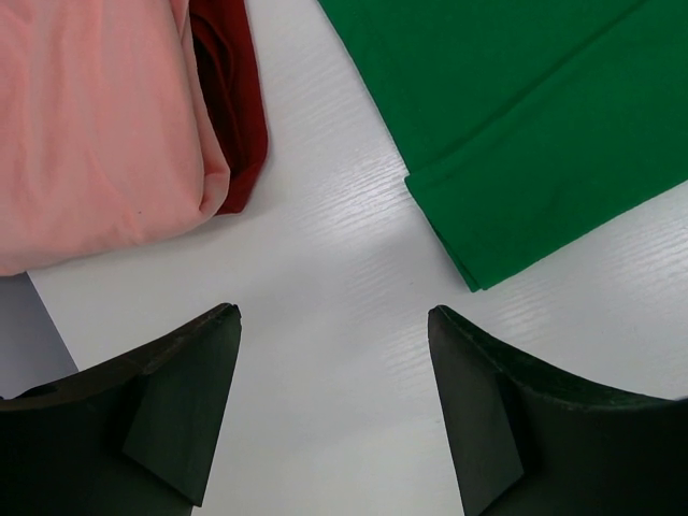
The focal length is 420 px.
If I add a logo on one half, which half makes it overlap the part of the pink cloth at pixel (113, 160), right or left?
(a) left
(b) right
a
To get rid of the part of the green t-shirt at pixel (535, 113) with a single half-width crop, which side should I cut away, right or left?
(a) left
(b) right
b
